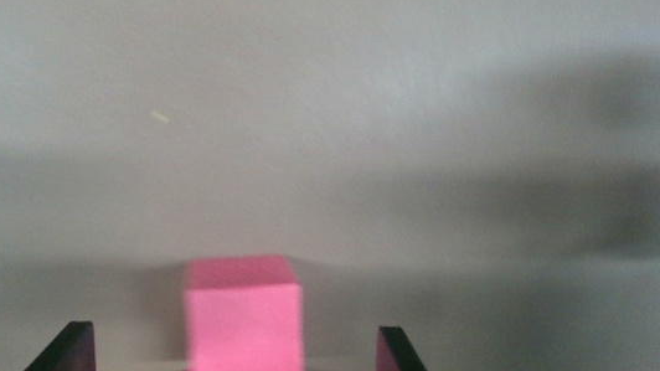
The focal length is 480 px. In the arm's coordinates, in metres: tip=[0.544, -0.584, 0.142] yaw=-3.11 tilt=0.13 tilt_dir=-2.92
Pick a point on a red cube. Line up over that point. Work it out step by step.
Red cube: at (242, 323)
Where the gripper would land: (225, 275)
Offset right in the image ≈ 0.007 m
Offset up in the image ≈ -0.022 m
Image right, in the arm's axes = (cos(yaw), sin(yaw)) = (cos(-3.11), sin(-3.11)) = (-1.000, -0.032)
Image up, in the arm's axes = (-sin(yaw), cos(yaw)) = (0.032, -1.000)
Move = offset right × image right + offset up × image up = 0.007 × (-1.000, -0.032) + (-0.022) × (0.032, -1.000) = (-0.008, 0.022) m
New position = tip + move = (0.544, -0.584) + (-0.008, 0.022) = (0.536, -0.562) m
Length of the move = √((-0.008)² + 0.022²) = 0.023 m
Lined up before moving (within 0.02 m)? 0.023 ≥ 0.02, so no
